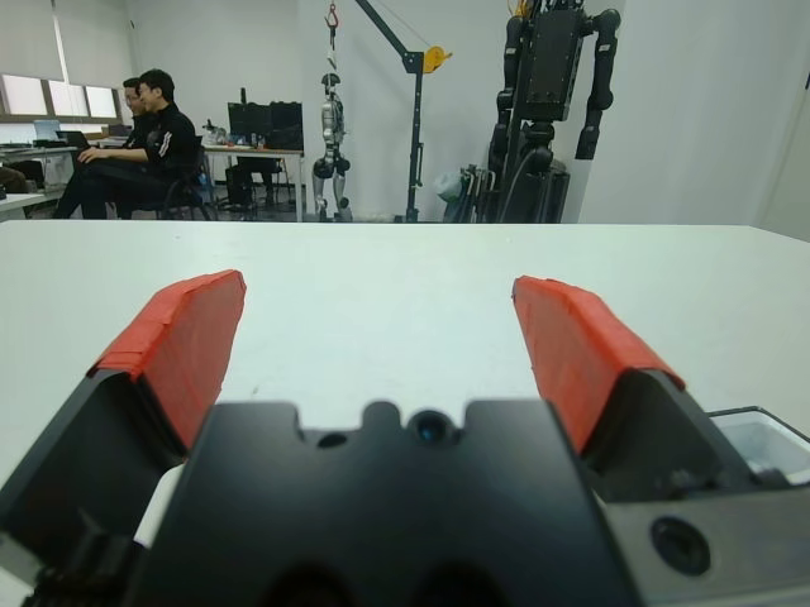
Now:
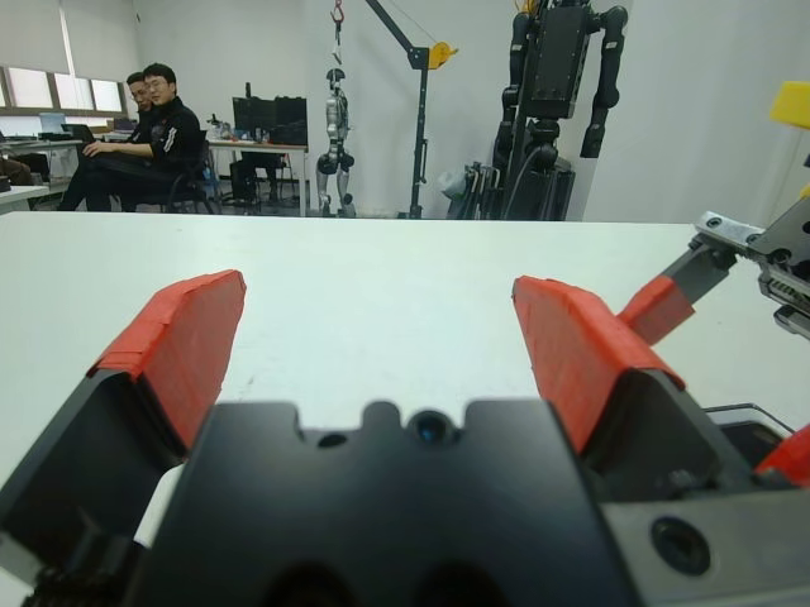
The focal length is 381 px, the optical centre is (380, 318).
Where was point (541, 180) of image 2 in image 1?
[536, 182]
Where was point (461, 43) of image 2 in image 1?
[454, 47]
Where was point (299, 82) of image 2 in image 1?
[294, 85]
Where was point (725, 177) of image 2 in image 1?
[719, 177]
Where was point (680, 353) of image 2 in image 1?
[681, 354]
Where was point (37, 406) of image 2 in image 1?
[35, 414]
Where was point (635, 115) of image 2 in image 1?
[629, 117]
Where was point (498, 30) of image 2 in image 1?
[491, 34]
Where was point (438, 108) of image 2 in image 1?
[433, 111]
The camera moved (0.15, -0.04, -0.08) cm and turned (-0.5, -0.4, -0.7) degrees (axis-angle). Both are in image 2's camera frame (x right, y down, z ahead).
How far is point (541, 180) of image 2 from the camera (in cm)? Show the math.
Same point in image 1: (536, 182)
Lens distortion: small
With the camera's turn undone = (536, 182) rotated by (0.5, 0.4, 0.7) degrees = (541, 180)
Shift in x = 541 − 541 = 0 px, too small to triangulate
Depth ≈ 151.5 cm
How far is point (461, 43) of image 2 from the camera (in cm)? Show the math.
Same point in image 1: (454, 47)
Lens distortion: small
With the camera's turn undone = (454, 47) rotated by (0.5, 0.4, 0.7) degrees = (461, 43)
Shift in x = 461 − 461 = 0 px, too small to triangulate
Depth ≈ 229.9 cm
